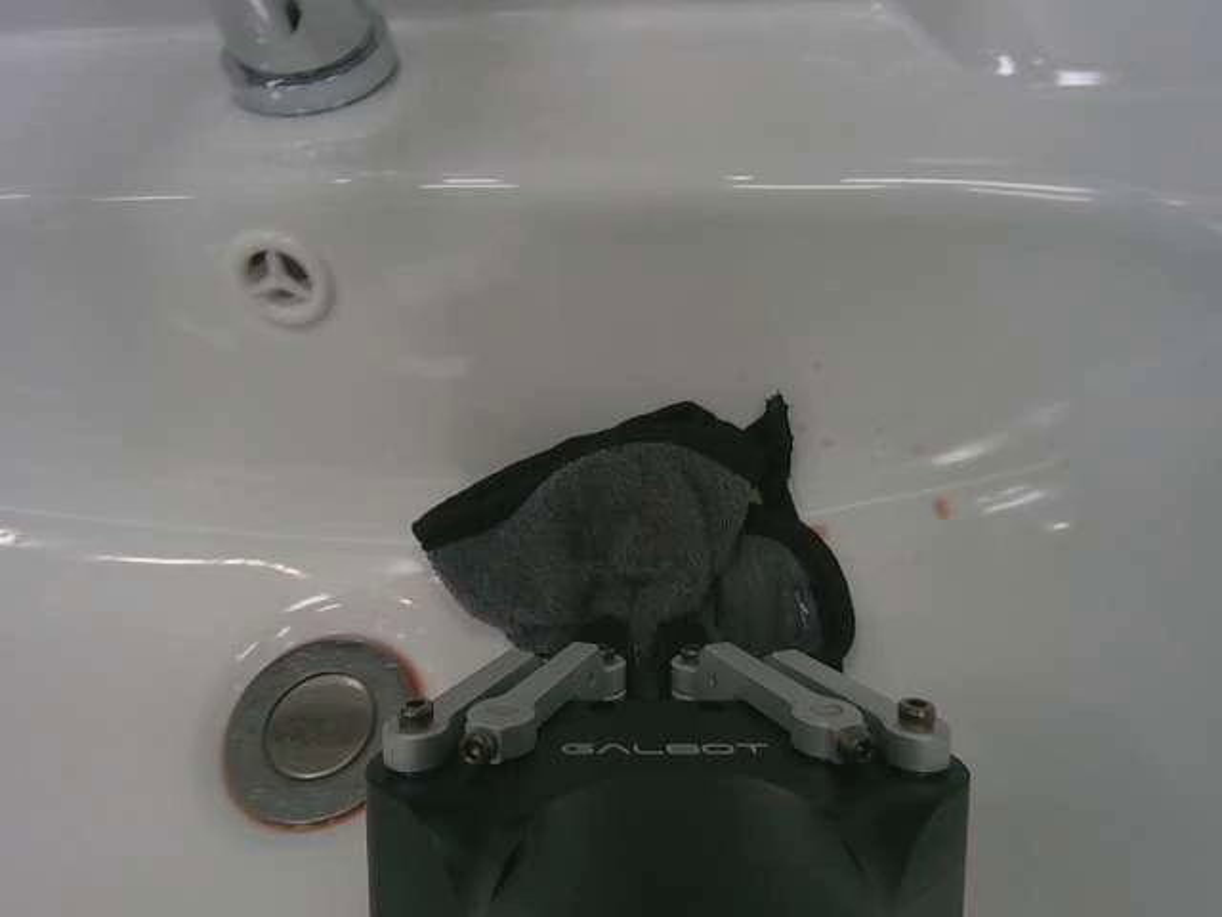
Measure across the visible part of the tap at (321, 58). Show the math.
Real size: about 4.4 cm
Edge pixels: (222, 58), (396, 58)
Size in the image = 396 - 222 = 174 px
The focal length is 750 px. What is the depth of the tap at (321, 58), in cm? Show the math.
Depth = focal length * real size / size in the image = 750 * 4.4 / 174 = 19.0 cm
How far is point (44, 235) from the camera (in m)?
0.209
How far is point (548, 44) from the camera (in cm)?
23.6
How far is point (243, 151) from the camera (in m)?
0.205
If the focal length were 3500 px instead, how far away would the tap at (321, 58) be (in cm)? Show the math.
Depth = focal length * real size / size in the image = 3500 * 4.4 / 174 = 88.5 cm
